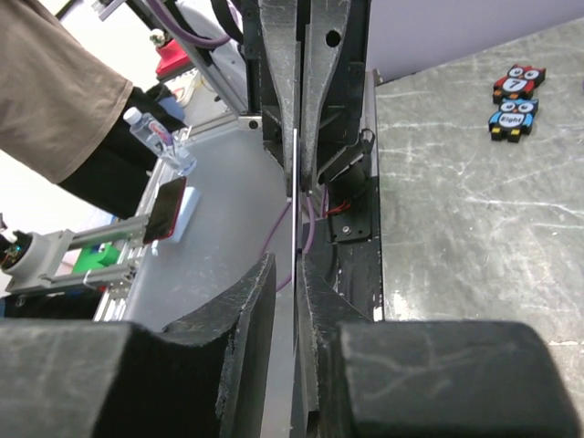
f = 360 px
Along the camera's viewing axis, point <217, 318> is 8 cm out.
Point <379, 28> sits 66 cm from the camera.
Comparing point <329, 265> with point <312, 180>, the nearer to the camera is point <312, 180>.
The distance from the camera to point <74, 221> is 183 cm.
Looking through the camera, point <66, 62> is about 89 cm away.
